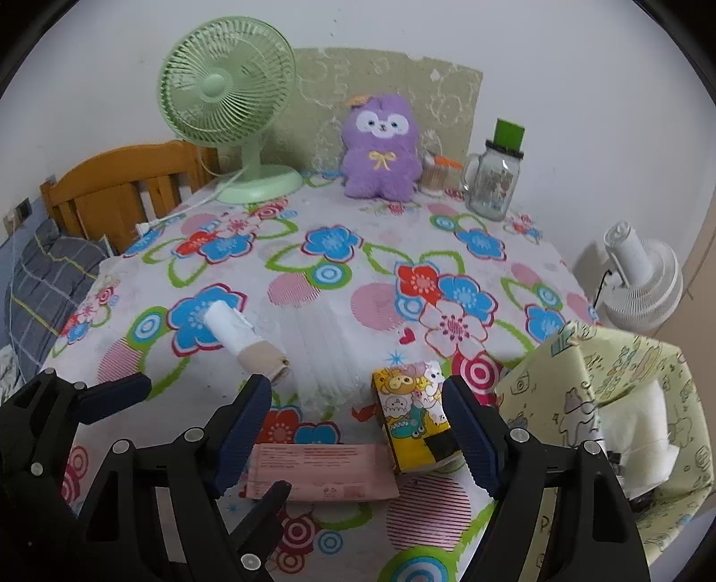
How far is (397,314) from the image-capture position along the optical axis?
260 millimetres

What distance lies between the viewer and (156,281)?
0.271m

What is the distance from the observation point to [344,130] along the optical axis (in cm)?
42.6

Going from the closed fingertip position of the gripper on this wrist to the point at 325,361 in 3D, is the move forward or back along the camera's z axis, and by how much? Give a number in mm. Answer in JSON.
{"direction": "forward", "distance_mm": 89}

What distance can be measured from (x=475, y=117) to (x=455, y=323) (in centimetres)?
46.6

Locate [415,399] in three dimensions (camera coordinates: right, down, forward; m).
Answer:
(0.040, 0.061, 0.172)

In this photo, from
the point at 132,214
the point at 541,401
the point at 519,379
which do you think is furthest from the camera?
the point at 132,214

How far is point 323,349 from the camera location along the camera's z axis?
22.7 centimetres

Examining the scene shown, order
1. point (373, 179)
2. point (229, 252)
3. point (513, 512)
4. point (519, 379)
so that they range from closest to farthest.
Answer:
point (513, 512) < point (519, 379) < point (229, 252) < point (373, 179)

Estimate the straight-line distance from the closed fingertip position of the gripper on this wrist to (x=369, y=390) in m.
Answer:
0.079

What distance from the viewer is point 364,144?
40.5 centimetres

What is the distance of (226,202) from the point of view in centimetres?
42.1

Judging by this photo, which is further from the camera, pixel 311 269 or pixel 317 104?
pixel 317 104

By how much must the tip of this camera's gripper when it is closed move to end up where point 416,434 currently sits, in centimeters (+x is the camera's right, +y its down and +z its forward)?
(3.6, 4.2, 2.5)

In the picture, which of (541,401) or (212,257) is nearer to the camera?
(541,401)

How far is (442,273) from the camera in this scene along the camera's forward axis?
313mm

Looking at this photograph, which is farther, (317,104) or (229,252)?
(317,104)

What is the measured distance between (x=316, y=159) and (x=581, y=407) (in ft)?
1.993

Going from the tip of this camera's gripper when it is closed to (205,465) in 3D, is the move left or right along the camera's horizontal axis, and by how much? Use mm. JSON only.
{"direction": "left", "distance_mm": 45}

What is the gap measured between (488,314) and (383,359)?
0.132 meters

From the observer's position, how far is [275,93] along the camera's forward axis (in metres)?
0.284

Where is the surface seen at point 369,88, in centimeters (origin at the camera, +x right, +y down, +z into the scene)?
(2.7, -42.9, 41.7)

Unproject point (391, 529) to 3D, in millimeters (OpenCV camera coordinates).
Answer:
(22, 138, 130)

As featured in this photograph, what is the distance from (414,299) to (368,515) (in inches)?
7.95

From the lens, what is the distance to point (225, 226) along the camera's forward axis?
1.185 feet

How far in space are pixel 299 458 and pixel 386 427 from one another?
0.059m

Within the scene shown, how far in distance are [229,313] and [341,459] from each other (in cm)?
15.3
